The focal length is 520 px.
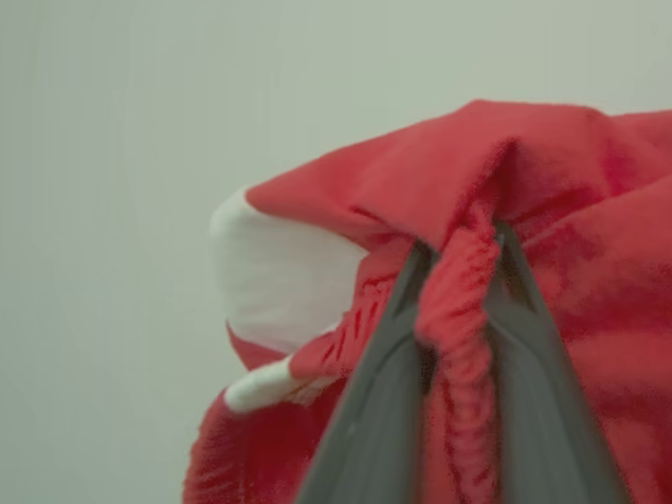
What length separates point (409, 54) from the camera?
16.57 inches

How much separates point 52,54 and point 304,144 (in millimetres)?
187

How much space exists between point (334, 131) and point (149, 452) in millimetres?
295

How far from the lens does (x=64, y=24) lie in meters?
0.408

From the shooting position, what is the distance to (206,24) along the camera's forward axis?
412 millimetres

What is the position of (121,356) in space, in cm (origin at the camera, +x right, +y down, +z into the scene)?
(-15.9, 7.9, 43.8)

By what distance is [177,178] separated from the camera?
1.386ft

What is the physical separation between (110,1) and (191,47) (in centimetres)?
6.3

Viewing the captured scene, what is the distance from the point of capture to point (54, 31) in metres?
0.408

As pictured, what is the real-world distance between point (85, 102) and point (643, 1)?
480 millimetres

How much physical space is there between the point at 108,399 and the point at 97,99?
0.228 metres

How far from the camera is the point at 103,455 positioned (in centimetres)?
44.8

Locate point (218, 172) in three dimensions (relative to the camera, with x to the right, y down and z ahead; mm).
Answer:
(-88, -63, 424)

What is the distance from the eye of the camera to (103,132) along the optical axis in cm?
41.5

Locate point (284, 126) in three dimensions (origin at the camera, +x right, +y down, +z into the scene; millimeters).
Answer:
(-39, -101, 424)

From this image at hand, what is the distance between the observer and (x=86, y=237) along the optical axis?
0.425 m

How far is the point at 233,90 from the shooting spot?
419mm

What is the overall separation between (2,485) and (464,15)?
0.520 metres
